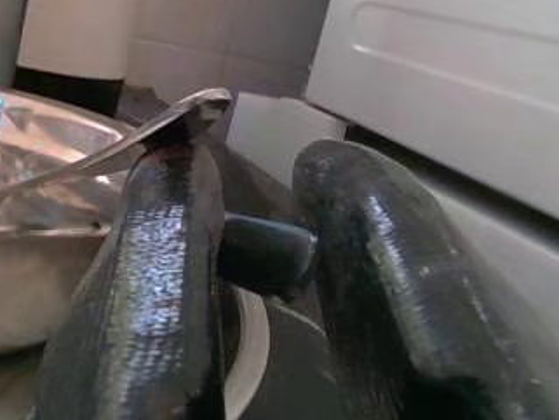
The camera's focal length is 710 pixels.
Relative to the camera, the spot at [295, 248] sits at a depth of 0.088 m.
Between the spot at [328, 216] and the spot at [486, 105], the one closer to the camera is the spot at [328, 216].
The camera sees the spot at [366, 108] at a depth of 0.456 m.
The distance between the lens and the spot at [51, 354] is 0.063 m.
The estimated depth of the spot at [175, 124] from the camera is 0.099 m.
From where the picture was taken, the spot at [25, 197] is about 0.203 m away.
